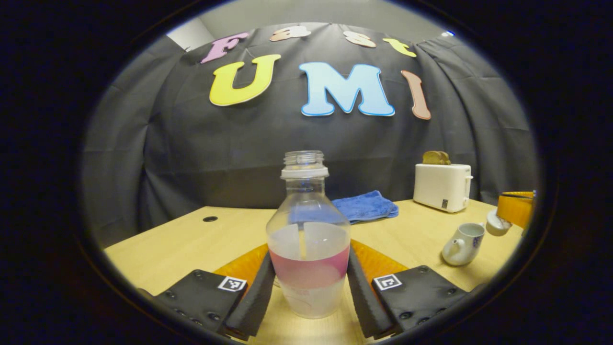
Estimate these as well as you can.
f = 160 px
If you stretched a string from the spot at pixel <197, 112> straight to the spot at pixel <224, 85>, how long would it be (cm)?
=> 19.1 cm
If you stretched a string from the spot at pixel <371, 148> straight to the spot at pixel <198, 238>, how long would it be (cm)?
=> 65.5 cm
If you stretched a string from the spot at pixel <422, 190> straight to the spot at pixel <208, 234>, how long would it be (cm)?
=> 73.8 cm
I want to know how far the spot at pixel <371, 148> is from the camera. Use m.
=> 0.523 m
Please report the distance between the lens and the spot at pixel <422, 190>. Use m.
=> 0.454 m
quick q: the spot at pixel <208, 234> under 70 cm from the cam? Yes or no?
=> Yes
